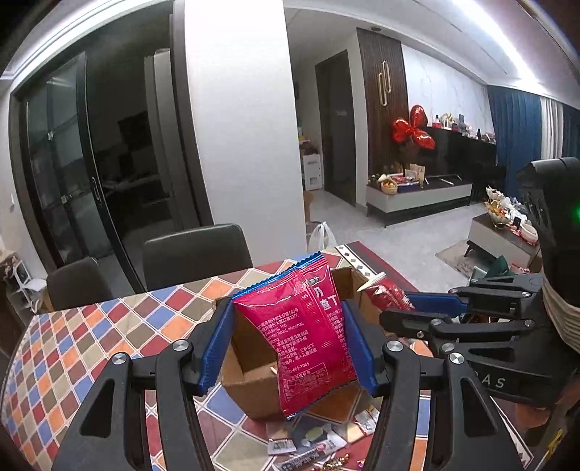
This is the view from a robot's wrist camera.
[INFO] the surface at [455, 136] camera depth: 226.8 cm
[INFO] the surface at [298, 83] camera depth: 319.0 cm
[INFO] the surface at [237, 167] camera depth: 121.4 cm
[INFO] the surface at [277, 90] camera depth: 105.4 cm
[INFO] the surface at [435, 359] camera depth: 6.5 cm
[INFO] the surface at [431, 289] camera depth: 139.8 cm
